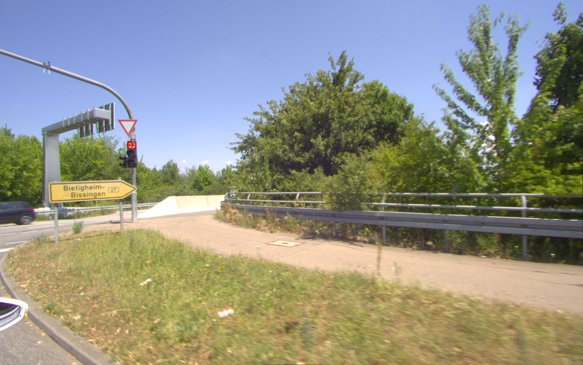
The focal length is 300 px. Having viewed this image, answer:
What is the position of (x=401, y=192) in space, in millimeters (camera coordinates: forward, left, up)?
(7285, -2690, -90)

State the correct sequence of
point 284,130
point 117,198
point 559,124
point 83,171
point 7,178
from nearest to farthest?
point 559,124
point 117,198
point 284,130
point 7,178
point 83,171

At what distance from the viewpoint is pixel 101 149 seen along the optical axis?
34.2 m

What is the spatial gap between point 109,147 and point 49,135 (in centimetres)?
1168

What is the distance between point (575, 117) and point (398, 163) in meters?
3.46

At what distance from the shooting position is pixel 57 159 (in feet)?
91.4

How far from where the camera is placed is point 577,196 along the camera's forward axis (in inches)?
208

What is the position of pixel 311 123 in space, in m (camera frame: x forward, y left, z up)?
(11.61, -0.78, 2.42)

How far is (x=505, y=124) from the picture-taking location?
6.21 m

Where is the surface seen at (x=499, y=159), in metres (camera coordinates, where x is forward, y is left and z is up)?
(6.55, -4.57, 0.59)

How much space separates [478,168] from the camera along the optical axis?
251 inches

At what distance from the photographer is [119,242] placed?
21.3ft

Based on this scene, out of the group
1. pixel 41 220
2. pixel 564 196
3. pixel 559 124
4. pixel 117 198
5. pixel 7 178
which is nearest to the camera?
pixel 564 196

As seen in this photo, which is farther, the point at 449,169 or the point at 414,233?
the point at 414,233

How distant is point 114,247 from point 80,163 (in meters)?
33.7

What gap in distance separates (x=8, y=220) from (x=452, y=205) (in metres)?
23.7

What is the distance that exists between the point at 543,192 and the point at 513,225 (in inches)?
30.9

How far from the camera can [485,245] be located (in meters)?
5.95

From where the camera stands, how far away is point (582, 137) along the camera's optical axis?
585 centimetres

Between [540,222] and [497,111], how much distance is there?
95.8 inches

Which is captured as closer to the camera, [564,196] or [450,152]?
[564,196]

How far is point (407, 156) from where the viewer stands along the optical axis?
824 cm
